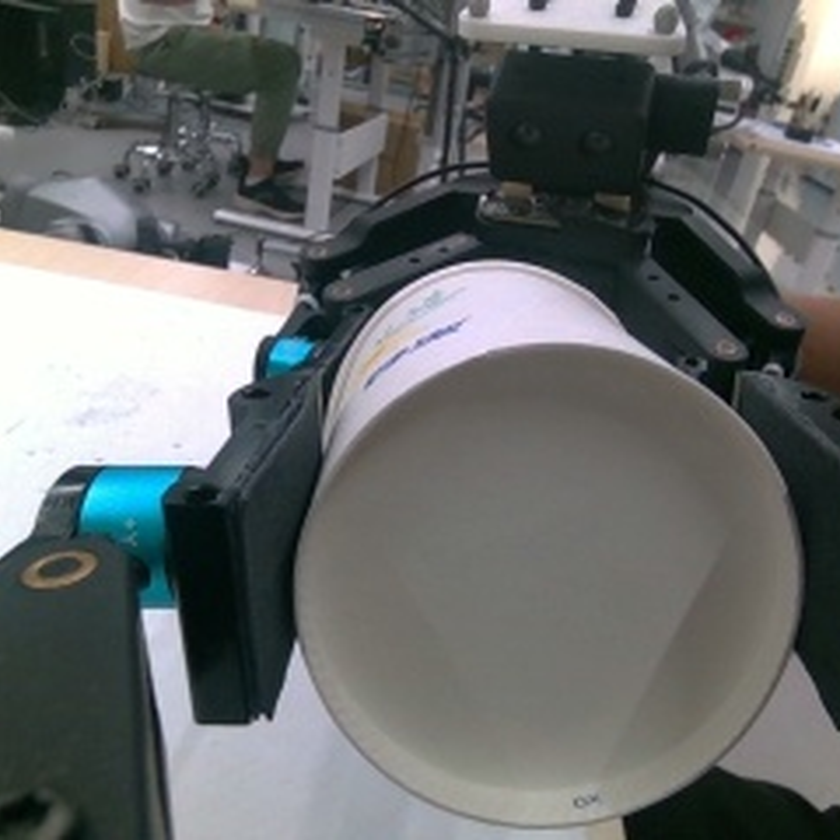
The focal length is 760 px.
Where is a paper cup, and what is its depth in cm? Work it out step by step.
Position in the image: (547, 568)
Edges: (367, 758), (678, 375)
Apparent size = √((678 − 367)² + (758 − 375)²) = 493 px
Real size ≈ 5.3 cm
Distance = focal length × real size / apparent size = 760 × 5.3 / 493 = 8.2 cm
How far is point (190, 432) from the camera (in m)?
0.352
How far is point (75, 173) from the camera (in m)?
2.837
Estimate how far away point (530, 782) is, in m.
0.084
